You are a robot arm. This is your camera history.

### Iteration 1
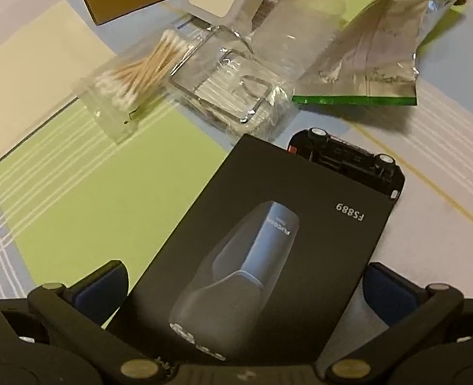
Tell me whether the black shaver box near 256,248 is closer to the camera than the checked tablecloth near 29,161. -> yep
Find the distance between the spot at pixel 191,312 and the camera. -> 13.6 cm

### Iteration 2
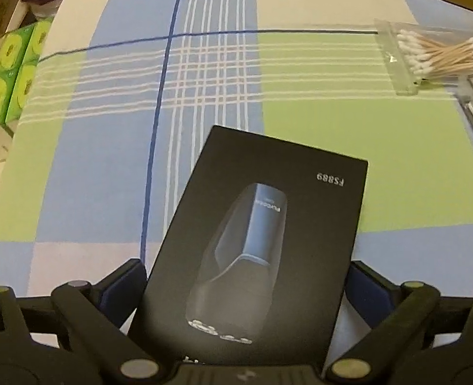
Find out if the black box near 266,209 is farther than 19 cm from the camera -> nope
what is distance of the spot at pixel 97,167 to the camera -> 22.6 cm
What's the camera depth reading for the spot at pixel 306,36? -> 26.8 cm
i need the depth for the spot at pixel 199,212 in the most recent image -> 13.6 cm
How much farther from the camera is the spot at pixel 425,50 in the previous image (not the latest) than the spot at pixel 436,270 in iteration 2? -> 6.8 cm
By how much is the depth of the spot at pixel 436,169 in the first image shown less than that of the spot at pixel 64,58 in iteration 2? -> 7.7 cm
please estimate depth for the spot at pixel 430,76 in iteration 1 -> 23.6 cm
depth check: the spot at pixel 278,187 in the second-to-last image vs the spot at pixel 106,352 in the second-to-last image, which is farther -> the spot at pixel 278,187 in the second-to-last image
